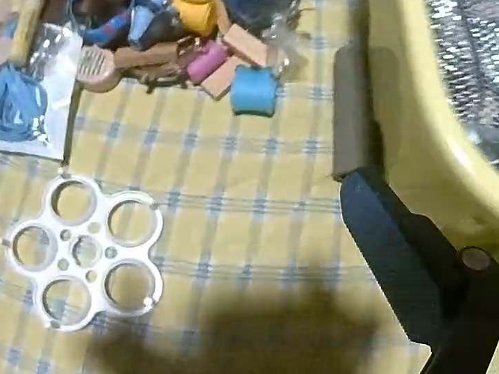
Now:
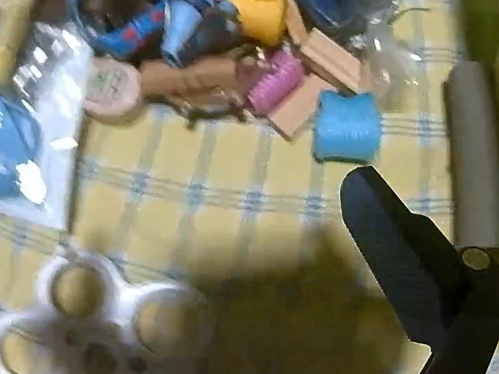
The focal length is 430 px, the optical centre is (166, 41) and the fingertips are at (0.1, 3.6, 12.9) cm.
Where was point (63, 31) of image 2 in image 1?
[63, 27]
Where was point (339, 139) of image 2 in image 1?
[246, 97]
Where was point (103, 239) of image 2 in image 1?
[89, 167]
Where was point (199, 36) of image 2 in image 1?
[152, 29]
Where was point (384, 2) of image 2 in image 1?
[284, 5]
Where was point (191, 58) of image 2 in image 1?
[148, 44]
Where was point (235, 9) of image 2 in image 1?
[177, 11]
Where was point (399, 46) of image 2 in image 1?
[299, 36]
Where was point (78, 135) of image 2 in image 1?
[72, 97]
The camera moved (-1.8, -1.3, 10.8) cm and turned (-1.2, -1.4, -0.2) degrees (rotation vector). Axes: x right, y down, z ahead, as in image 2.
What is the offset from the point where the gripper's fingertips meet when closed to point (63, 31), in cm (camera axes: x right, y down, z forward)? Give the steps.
Same point in image 1: (63, 27)
Lens distortion: too large to triangulate
Estimated depth: about 24.1 cm
Right of the camera = (x - centre x) * depth / focal length = (63 - 166) * 24.1 / 430 = -5.8 cm
Down from the camera = (y - centre y) * depth / focal length = (31 - 41) * 24.1 / 430 = -0.6 cm
From the fingertips = (right, down, depth) - fingertips = (-5.8, -0.6, 24.1) - (0.1, 3.6, 12.9) = (-5.9, -4.2, 11.2) cm
If I closed now, would that point be between the fingertips? no
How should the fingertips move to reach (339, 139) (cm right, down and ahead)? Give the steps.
Same point in image 1: (246, 97)
Lens distortion: too large to triangulate
Estimated depth: about 18.5 cm
Right of the camera: about 8.0 cm
Down from the camera: about 4.6 cm
From the fingertips = (right, down, depth) - fingertips = (8.0, 4.6, 18.5) - (0.1, 3.6, 12.9) = (7.9, 1.0, 5.6) cm
If I closed now, would that point be between the fingertips? no
